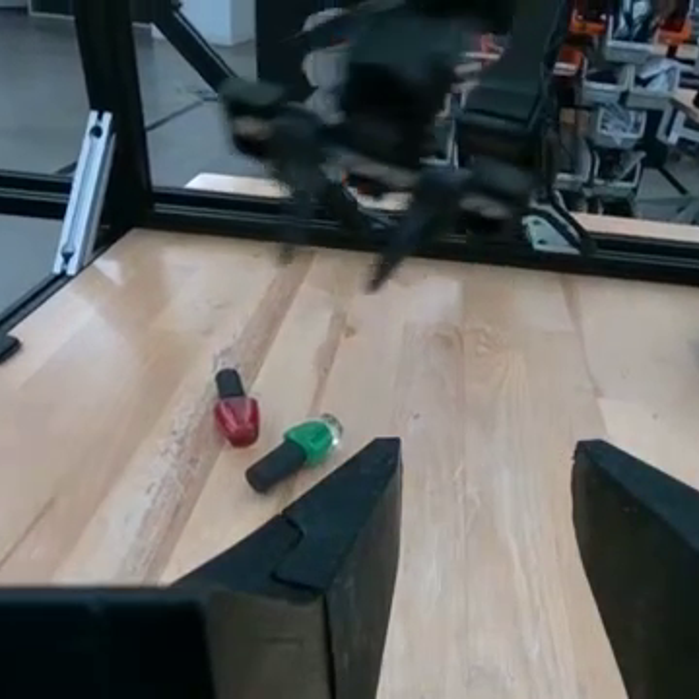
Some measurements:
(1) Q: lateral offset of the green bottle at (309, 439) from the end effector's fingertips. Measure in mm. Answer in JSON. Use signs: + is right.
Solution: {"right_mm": -76}
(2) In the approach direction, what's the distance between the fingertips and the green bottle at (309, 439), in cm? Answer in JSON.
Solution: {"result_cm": 21.7}
